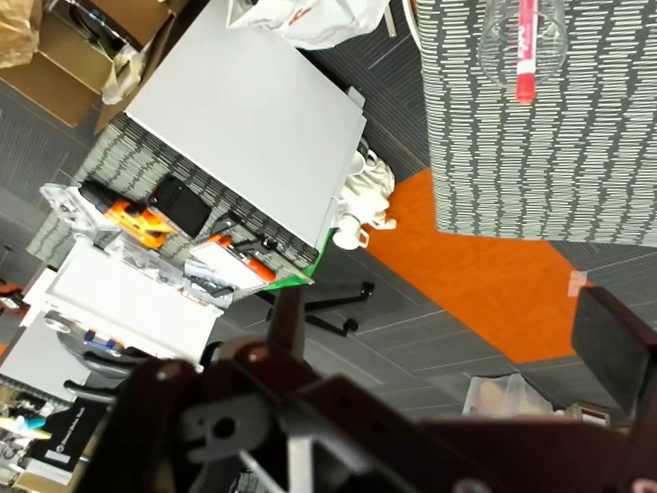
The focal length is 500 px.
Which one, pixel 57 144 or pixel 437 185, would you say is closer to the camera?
pixel 437 185

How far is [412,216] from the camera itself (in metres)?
1.652

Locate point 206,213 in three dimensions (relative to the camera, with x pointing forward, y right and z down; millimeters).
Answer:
(979, -236, -64)

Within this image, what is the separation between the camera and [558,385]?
2.359 m

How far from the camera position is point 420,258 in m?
1.815

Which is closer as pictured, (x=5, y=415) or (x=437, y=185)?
(x=437, y=185)

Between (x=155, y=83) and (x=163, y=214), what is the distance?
0.247 metres

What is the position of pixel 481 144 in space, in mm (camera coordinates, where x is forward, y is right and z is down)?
(673, 206, -138)

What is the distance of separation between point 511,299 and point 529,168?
1307 mm

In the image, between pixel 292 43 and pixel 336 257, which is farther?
pixel 336 257

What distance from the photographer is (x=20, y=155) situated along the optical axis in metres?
2.084

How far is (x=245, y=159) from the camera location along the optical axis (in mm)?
1013

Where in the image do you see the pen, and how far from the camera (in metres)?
(525,48), 0.507 metres

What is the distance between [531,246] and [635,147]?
41.50 inches

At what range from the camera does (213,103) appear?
1.007 meters

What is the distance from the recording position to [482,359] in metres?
2.322

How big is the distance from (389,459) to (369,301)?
6.809 feet

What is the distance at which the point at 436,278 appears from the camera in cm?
189.1
